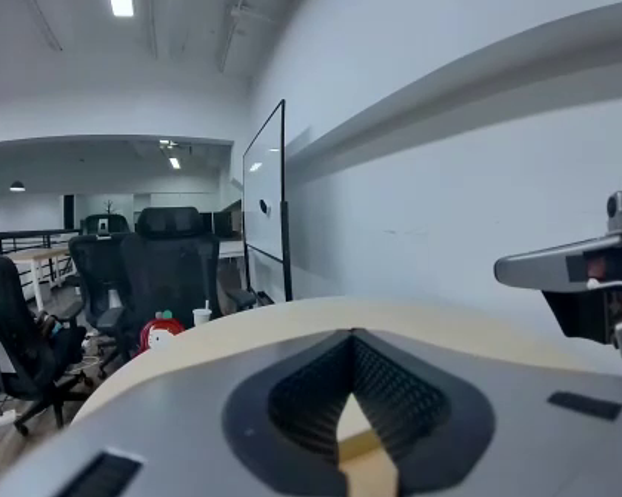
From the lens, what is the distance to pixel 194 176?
17.062 feet

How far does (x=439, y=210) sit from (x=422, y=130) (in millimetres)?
320

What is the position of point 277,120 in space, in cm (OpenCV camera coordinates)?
(-20.7, -72.2, 114.9)

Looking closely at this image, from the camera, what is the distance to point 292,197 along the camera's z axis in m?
1.854

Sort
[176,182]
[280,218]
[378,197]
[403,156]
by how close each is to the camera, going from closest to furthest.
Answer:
[403,156], [378,197], [280,218], [176,182]

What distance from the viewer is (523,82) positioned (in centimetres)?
35.0

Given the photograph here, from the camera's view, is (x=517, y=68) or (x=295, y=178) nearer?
(x=517, y=68)

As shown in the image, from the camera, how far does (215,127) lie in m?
2.653

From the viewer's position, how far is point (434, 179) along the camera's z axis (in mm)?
687

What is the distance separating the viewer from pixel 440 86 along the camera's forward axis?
20.66 inches

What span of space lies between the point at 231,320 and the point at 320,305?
304 mm

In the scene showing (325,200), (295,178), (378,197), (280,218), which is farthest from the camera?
(295,178)

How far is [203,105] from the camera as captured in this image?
2.530 meters

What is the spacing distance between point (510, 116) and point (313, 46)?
1280mm

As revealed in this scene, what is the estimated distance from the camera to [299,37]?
4.143 ft

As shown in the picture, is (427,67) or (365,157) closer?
(427,67)

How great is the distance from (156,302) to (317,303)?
85.4cm

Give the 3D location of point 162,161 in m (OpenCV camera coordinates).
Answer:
(-3.709, -2.003, 4.813)

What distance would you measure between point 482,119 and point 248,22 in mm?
2579

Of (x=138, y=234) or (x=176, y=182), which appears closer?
(x=138, y=234)

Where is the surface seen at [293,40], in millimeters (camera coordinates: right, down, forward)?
(-199, -1653, 1356)

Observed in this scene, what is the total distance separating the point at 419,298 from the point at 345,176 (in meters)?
0.738

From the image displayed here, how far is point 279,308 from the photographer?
79.1cm
